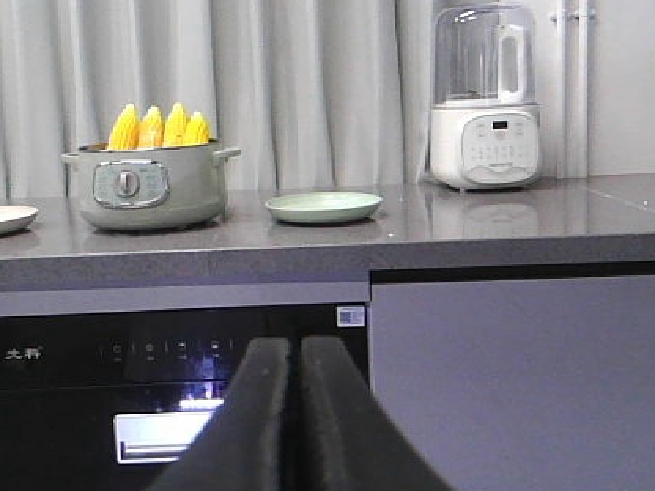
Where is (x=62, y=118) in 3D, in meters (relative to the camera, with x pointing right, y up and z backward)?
(-0.587, 0.281, -1.713)

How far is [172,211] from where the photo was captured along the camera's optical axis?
1.21 meters

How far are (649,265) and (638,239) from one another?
0.130 feet

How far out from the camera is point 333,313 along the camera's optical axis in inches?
41.69

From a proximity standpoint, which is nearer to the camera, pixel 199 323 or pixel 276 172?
pixel 199 323

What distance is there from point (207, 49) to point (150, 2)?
0.514 feet

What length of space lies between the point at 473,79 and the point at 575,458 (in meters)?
0.77

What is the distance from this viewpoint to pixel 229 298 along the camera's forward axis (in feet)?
3.48

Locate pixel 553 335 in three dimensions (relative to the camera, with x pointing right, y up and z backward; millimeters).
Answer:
(299, -119, -1070)

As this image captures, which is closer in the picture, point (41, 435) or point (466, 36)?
point (41, 435)

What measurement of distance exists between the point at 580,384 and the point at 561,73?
782 millimetres

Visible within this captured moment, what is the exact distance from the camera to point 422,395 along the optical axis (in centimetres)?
115.7

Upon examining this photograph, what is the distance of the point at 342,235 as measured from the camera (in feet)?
3.81

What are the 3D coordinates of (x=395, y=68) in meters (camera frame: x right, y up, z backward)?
(0.148, 0.383, -1.687)

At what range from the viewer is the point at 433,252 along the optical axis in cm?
104.4

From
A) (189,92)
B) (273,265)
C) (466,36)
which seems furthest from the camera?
(189,92)

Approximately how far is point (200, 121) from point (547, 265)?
0.63m

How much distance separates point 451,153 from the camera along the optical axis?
1.54 m

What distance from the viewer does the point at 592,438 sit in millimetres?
1188

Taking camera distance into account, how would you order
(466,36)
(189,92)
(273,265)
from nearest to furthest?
(273,265), (466,36), (189,92)

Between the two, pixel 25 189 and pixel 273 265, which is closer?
pixel 273 265

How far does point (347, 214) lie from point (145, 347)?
372mm

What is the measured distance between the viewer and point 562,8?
5.432ft
